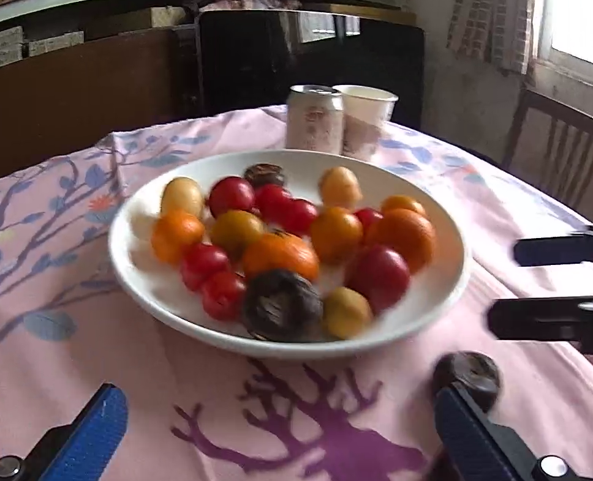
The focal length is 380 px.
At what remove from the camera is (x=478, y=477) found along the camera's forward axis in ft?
0.24

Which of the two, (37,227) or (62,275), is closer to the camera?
(62,275)

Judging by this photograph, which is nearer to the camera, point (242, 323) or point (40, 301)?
point (242, 323)

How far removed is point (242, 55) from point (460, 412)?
44.05 inches

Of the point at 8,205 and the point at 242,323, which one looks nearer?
the point at 242,323

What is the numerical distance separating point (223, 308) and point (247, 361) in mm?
32

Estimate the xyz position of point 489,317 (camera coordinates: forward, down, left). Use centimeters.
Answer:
(14.7, 3.1, -8.4)

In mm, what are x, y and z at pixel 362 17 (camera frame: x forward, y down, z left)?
(1182, -814, -244)

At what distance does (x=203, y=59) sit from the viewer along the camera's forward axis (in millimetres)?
958

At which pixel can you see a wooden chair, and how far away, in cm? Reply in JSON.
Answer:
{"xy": [574, 150], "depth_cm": 71.0}

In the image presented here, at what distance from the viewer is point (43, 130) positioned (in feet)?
2.70

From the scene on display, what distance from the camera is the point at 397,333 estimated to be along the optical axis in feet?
0.57

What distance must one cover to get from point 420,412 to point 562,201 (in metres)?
0.86

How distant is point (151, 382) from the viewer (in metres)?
0.18

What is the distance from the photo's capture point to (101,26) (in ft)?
2.96

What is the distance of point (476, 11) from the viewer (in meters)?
1.16

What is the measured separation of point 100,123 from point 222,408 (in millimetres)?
996

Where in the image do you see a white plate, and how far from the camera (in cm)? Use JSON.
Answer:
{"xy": [452, 248], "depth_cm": 25.9}

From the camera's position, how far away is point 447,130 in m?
1.53
